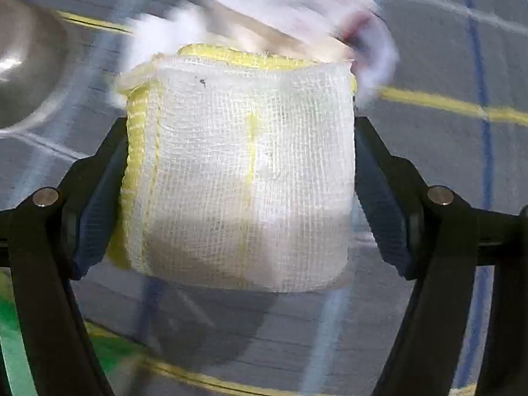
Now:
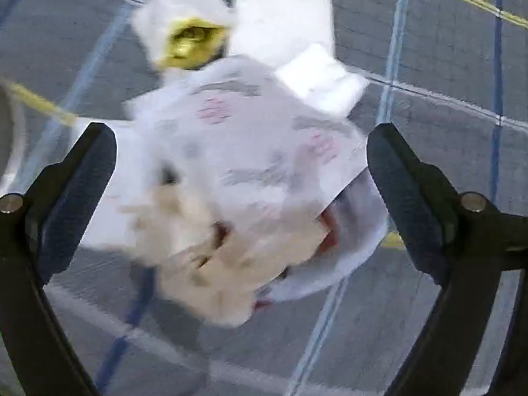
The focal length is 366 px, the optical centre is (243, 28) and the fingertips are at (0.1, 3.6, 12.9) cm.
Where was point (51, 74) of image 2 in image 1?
[97, 2]
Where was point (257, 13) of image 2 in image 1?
out of view
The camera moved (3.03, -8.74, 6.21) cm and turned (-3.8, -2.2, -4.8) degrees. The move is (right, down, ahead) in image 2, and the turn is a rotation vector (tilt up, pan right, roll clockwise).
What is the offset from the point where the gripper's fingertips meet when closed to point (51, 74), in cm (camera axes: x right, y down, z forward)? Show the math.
In image 1: (97, 2)
Lens distortion: too large to triangulate
Estimated depth ≈ 24.2 cm
Right of the camera ≈ -14.2 cm
Down from the camera ≈ 3.4 cm
Offset = (right, down, depth) - fingertips = (-14.2, 3.4, 24.2) - (0.1, 3.6, 12.9) = (-14.3, -0.2, 11.3) cm
Between the fingers? no
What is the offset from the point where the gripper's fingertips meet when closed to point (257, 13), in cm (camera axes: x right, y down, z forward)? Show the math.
In image 1: out of view, so can't triangulate
Estimated depth ≈ 24.7 cm
Right of the camera = (x - centre x) · depth / focal length = (257 - 243) · 24.7 / 366 = 0.9 cm
Down from the camera = (y - centre y) · depth / focal length = (13 - 28) · 24.7 / 366 = -1.0 cm
Offset = (right, down, depth) - fingertips = (0.9, -1.0, 24.7) - (0.1, 3.6, 12.9) = (0.8, -4.6, 11.8) cm
Between the fingers? no
